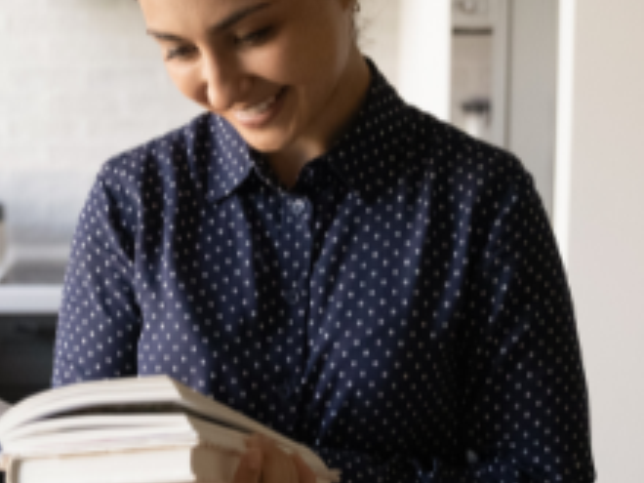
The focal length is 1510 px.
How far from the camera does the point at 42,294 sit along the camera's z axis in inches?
133

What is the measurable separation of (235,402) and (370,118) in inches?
10.5

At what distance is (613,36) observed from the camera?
185 cm

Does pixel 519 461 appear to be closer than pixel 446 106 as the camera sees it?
Yes

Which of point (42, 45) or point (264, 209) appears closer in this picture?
point (264, 209)

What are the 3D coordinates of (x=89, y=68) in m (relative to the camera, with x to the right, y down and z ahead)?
(-0.62, -0.46, 4.01)

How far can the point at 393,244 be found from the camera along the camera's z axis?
4.15 ft

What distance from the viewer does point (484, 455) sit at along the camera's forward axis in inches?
50.1

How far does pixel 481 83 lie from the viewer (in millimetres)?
2754

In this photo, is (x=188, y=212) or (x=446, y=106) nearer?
(x=188, y=212)

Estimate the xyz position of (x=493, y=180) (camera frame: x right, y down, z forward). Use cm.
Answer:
(14, -5, 128)

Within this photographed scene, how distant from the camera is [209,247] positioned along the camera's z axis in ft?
4.24

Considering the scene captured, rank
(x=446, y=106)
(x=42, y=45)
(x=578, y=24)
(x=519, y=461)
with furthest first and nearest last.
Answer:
(x=42, y=45), (x=446, y=106), (x=578, y=24), (x=519, y=461)

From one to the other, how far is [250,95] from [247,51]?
1.3 inches

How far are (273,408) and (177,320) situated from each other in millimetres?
111

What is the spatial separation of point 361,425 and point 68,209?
2899mm

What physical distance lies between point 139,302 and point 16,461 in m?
0.45

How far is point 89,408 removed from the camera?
2.94 ft

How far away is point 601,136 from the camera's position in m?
1.86

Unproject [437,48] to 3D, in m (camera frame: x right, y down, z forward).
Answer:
(0.22, -0.37, 2.95)

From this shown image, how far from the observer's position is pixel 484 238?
1.26 m

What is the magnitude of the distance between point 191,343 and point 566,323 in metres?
0.31

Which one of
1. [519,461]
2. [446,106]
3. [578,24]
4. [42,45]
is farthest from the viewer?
[42,45]
